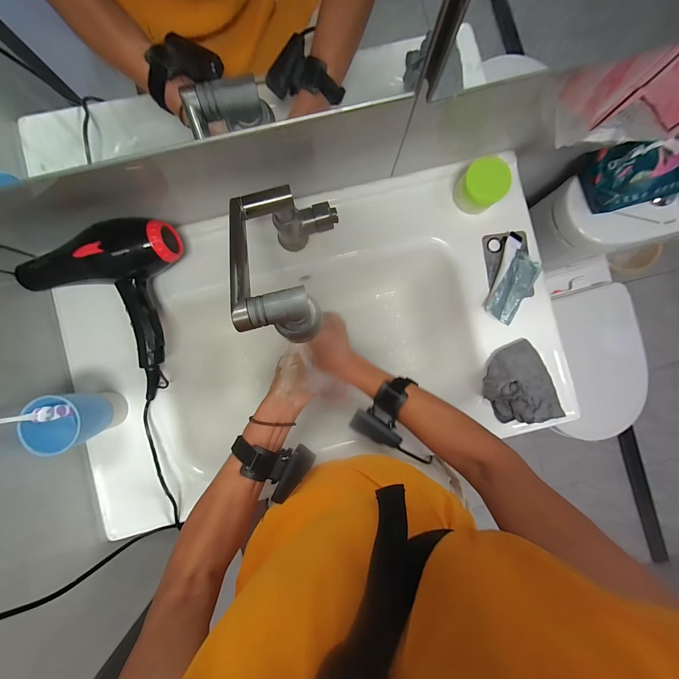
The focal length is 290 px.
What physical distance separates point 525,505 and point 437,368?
342 mm

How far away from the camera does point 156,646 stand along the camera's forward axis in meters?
0.237

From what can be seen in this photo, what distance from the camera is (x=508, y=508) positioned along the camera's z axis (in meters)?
0.257

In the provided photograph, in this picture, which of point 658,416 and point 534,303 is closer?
point 534,303

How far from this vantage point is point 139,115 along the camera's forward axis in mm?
419

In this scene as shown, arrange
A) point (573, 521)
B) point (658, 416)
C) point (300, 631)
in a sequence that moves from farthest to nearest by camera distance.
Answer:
point (658, 416), point (573, 521), point (300, 631)

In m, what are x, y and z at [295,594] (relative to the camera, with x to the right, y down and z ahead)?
(-0.033, 0.191, 0.215)

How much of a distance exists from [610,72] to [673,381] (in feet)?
5.296

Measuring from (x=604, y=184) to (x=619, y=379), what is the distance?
2.368 feet

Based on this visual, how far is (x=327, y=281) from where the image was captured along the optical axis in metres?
0.543

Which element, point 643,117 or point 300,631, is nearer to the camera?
point 300,631

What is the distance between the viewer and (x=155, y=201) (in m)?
0.412

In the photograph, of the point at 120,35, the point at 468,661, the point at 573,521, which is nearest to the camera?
the point at 468,661

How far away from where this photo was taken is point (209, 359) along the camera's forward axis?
1.780 feet

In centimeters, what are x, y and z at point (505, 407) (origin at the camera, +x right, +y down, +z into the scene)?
(27.2, 11.2, 47.2)

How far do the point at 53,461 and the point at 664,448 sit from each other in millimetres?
2174

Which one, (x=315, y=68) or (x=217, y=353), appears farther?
(x=217, y=353)

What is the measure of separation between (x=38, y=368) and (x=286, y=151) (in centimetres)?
48.6

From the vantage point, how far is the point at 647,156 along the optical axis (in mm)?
505

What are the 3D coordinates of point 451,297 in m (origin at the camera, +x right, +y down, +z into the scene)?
(0.204, -0.076, 0.524)

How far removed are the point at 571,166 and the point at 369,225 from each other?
1.530 feet

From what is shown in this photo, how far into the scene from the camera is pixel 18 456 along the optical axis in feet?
1.214

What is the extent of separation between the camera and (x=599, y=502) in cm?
123.0
